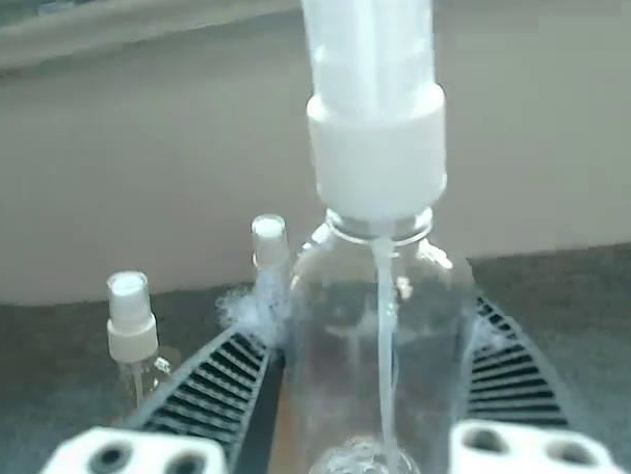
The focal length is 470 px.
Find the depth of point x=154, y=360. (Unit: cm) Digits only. 24.2
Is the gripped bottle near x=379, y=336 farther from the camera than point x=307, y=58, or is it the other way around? point x=307, y=58
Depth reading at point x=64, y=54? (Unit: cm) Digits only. 33.4
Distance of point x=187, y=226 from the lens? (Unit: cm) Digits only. 43.2
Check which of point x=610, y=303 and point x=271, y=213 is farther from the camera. point x=271, y=213
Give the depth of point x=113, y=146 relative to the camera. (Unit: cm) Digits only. 39.5
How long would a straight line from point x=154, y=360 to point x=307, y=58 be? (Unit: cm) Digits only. 23.2
